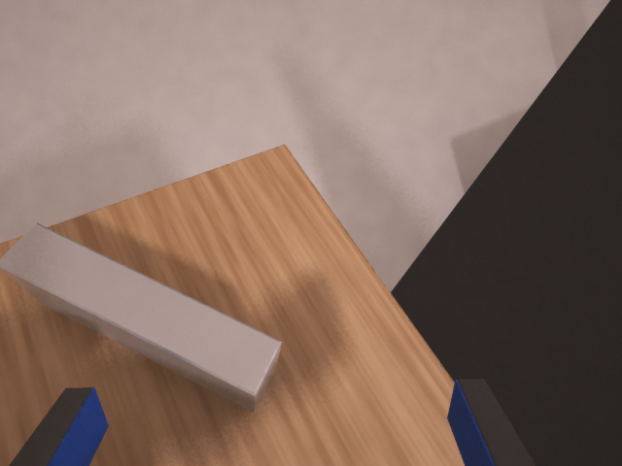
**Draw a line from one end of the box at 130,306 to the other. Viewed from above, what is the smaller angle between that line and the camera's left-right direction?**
24 degrees

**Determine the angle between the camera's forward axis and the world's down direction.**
32 degrees

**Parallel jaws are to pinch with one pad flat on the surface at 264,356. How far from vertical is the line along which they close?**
1 degree

